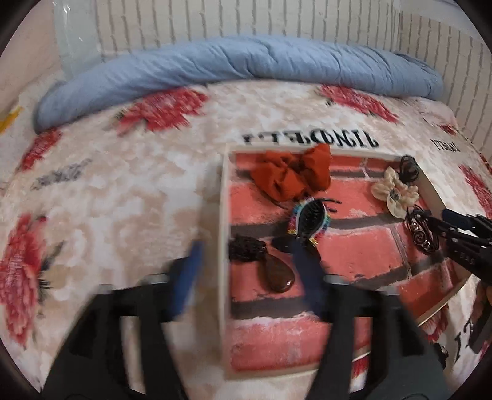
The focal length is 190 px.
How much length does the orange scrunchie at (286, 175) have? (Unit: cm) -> 8.6 cm
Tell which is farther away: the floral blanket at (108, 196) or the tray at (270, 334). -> the floral blanket
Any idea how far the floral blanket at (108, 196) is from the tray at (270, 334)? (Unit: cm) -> 26.1 cm
